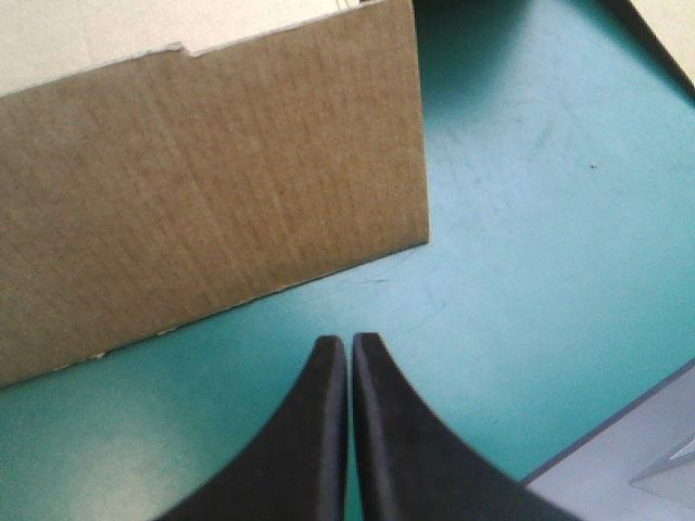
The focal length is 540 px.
The point at [601, 193] appears at a camera distance of 9 inches.
The depth at the point at [388, 275] is 8 inches.
Of the point at [601, 134] and the point at [388, 484], the one nearer the lens is the point at [388, 484].
The range from the camera to the point at [684, 393] is 8 inches.
The camera's distance to the point at [516, 208] comes out to 9 inches.
The estimated depth of the point at [620, 366] from the camera is 8 inches.
The estimated distance from the point at [601, 134] to the point at [620, 366] is 4 inches.
